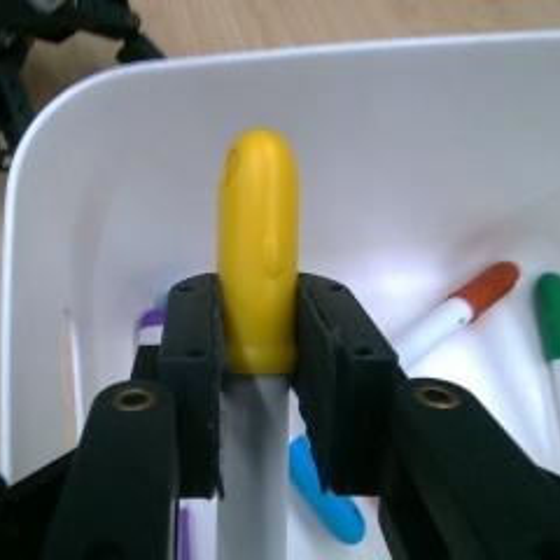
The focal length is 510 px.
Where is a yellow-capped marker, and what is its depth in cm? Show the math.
Pixel: (257, 197)
Edge pixels: (218, 252), (297, 252)
Apparent size = 297 - 218 = 79 px
Actual size ~ 1.5 cm
Distance = focal length * actual size / apparent size = 510 * 1.5 / 79 = 9.7 cm
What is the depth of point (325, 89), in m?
0.142
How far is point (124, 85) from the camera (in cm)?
12.7
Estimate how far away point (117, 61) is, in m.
0.313
